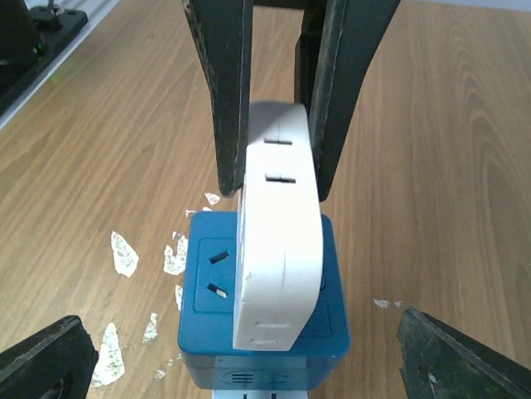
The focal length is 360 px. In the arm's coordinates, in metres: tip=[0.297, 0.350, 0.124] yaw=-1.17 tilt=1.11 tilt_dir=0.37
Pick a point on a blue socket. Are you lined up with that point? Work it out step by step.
Blue socket: pixel (210, 312)
Where the gripper would land if it went straight down: (245, 335)
Gap right in the image ≈ -0.010 m
Gap up in the image ≈ 0.016 m
Image right, in the arm's axes = (cos(yaw), sin(yaw)) = (cos(-1.17), sin(-1.17)) = (0.390, -0.921)
Image up, in the arm's axes = (-sin(yaw), cos(yaw)) = (0.921, 0.390)
Move = gap right × image right + gap up × image up = -0.010 × (0.390, -0.921) + 0.016 × (0.921, 0.390) = (0.011, 0.015) m
Target = tip + move = (0.297, 0.350) + (0.011, 0.015) = (0.308, 0.365) m
Length of the move = √(0.011² + 0.015²) = 0.019 m
Lined up (within 0.02 m)? 0.019 < 0.02, so yes
